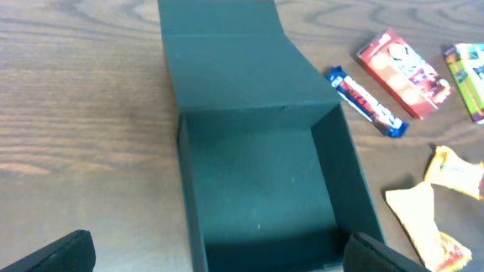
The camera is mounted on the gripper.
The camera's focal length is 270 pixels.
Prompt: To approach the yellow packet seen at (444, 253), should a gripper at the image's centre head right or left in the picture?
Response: right

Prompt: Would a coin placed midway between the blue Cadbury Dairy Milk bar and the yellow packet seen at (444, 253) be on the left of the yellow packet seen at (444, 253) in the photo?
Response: yes

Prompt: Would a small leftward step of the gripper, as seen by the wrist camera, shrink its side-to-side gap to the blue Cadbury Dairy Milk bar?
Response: no

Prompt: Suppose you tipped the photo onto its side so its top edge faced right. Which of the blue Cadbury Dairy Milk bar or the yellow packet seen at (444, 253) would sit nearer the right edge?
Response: the blue Cadbury Dairy Milk bar

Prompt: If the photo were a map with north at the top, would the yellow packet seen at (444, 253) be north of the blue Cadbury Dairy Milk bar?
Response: no

